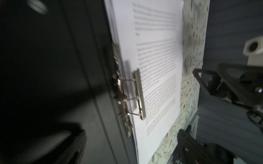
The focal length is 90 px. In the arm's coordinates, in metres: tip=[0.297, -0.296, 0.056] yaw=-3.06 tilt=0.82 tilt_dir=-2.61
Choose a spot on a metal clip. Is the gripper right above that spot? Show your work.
Metal clip: at (140, 95)
Going straight down, the gripper lands at: (111, 120)
Error right in the image ≈ 0.042 m
Error up in the image ≈ 0.027 m
Image right, in the arm's axes = (cos(yaw), sin(yaw)) = (cos(-3.06), sin(-3.06)) = (-0.997, -0.082)
Image up, in the arm's axes = (-sin(yaw), cos(yaw)) = (0.082, -0.997)
Move = error right * image right + error up * image up = 0.042 * (-0.997, -0.082) + 0.027 * (0.082, -0.997) = (-0.040, -0.030) m
New position = tip + move = (0.297, -0.296) + (-0.040, -0.030) = (0.257, -0.326) m
Length of the move = sqrt((-0.040)^2 + (-0.030)^2) = 0.050 m
Lined up (within 0.02 m)? 0.050 >= 0.02, so no
